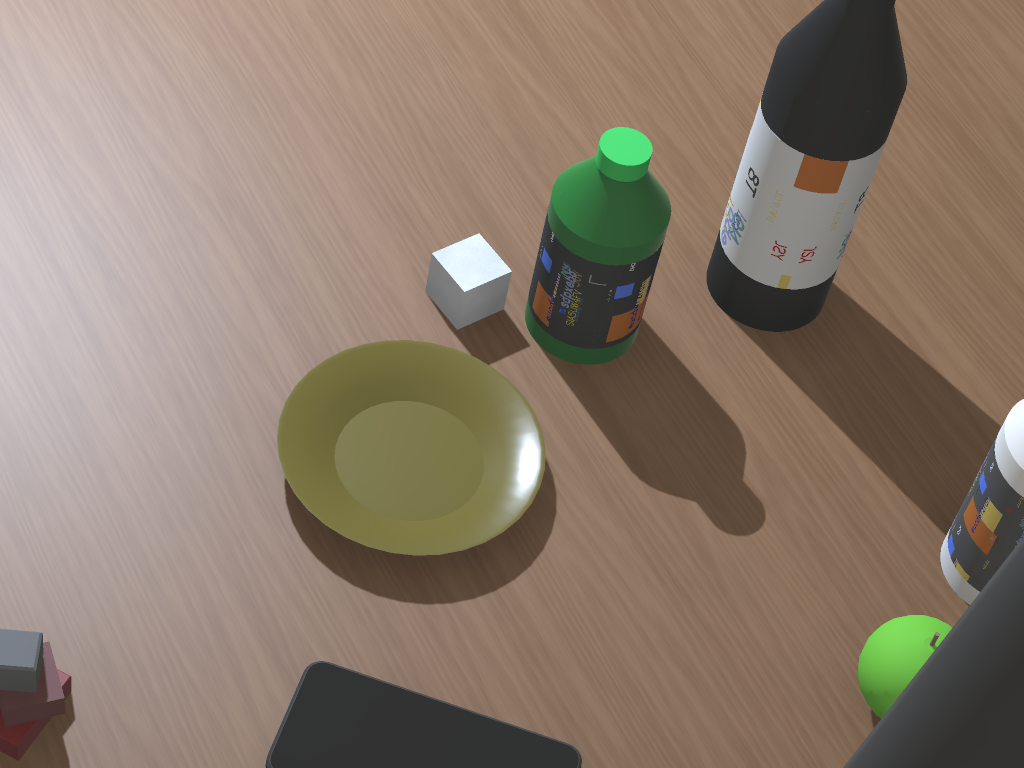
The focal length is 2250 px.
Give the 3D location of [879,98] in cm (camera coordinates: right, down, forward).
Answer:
(20.3, -15.8, 124.1)

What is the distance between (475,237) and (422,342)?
0.08 m

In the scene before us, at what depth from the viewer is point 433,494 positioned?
4.145 ft

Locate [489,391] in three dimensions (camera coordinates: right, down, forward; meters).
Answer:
(-0.013, 0.004, 1.302)

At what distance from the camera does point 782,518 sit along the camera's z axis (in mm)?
1293

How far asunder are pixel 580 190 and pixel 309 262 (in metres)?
0.19

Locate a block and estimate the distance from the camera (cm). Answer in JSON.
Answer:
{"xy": [468, 281], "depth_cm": 132.7}

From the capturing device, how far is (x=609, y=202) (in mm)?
1258

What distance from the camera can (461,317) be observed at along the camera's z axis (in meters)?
1.34

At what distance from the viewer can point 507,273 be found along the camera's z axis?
4.381 feet

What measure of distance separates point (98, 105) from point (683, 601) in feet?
1.63

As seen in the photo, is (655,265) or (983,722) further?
(655,265)

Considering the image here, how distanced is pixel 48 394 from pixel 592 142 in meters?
0.40

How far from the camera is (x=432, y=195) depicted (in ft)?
4.64

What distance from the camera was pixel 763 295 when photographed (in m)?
1.36

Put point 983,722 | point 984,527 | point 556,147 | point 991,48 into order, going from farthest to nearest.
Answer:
point 991,48, point 556,147, point 984,527, point 983,722

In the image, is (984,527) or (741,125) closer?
(984,527)

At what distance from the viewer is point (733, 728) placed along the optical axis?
3.936 ft
